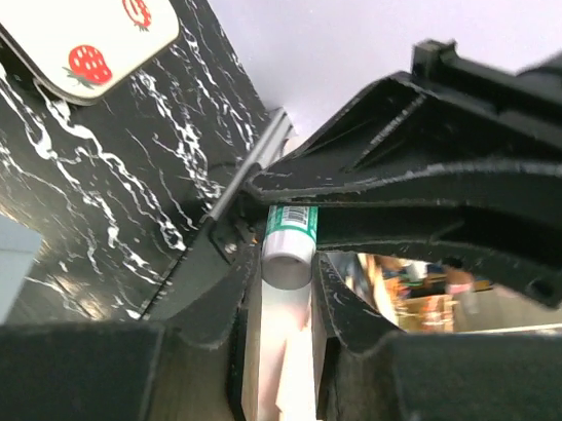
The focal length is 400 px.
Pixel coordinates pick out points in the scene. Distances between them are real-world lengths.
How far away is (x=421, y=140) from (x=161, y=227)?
367mm

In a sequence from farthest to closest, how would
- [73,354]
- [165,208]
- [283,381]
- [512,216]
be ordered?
[283,381] > [165,208] > [512,216] > [73,354]

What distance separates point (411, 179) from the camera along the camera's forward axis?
0.455 ft

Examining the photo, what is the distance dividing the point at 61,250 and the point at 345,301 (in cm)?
33.9

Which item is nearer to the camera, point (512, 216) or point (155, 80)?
point (512, 216)

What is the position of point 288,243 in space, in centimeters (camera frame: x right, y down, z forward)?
(0.3, 1.1, 13.7)

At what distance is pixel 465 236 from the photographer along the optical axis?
15.3 centimetres

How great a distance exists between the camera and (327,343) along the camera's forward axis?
0.073 m

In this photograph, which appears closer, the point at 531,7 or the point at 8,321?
the point at 8,321

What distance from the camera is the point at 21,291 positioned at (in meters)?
0.322

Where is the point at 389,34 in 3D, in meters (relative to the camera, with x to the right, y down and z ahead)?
(0.194, -0.314, 0.698)

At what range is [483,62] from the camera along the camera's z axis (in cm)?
69.0

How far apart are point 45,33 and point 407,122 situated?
38.4 centimetres

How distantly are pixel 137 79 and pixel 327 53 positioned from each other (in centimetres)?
39.3

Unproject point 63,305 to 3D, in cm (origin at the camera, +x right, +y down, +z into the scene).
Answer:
(-18.7, 8.2, 34.9)

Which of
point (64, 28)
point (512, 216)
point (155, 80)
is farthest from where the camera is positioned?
point (155, 80)

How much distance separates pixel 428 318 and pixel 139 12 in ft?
11.242

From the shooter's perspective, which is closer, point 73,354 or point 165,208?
point 73,354

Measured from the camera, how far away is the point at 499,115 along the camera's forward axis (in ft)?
0.457

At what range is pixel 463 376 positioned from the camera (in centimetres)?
3.1

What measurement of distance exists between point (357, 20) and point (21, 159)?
581 mm

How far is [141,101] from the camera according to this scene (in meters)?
0.484

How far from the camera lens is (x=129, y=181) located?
44.3 centimetres
